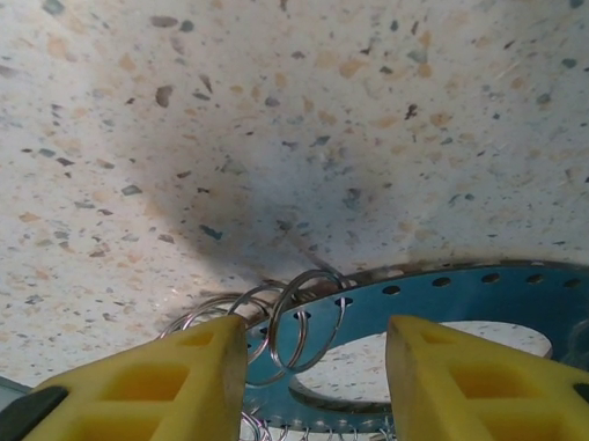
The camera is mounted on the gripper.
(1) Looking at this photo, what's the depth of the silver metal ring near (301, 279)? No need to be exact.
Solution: about 10 cm
